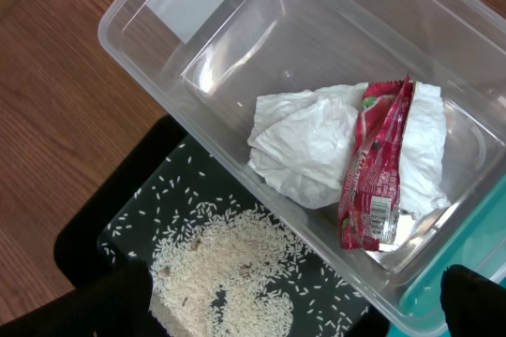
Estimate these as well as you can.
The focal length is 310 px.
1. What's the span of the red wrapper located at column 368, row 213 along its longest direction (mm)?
125 millimetres end to end.
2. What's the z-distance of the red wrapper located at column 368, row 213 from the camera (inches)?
I'd say 9.4 inches.
